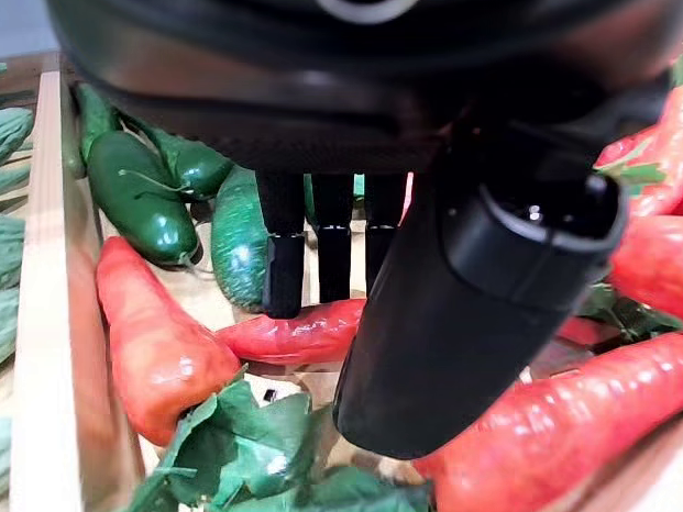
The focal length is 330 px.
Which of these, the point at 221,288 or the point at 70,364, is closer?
the point at 70,364

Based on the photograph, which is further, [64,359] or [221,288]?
[221,288]

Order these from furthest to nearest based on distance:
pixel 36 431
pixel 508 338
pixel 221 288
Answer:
pixel 221 288
pixel 36 431
pixel 508 338

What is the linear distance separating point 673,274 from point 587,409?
64mm

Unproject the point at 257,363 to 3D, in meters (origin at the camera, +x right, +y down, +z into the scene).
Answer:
(-0.038, 0.050, 0.154)

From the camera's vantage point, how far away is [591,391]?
4.07 inches

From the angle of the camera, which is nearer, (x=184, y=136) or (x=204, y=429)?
(x=184, y=136)

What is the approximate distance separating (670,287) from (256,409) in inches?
6.21

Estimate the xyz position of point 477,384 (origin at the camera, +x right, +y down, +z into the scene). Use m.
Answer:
(0.028, 0.026, 0.066)

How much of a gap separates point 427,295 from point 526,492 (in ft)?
0.250

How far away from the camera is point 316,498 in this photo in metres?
0.100

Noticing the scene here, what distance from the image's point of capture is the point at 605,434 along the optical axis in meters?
0.097

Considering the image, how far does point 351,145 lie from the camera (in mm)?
63

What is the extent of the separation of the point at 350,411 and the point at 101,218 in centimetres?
21.4

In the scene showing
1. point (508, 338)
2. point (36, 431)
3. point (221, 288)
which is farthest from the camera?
point (221, 288)

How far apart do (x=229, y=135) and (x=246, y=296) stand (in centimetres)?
11.9

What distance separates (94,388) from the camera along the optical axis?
0.396ft

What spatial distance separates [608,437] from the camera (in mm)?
97

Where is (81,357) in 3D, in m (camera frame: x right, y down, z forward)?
(-0.093, 0.037, 0.123)

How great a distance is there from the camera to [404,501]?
0.314 ft

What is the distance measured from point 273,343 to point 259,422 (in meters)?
0.033

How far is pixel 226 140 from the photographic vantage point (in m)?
0.063

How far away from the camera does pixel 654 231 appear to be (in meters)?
0.126
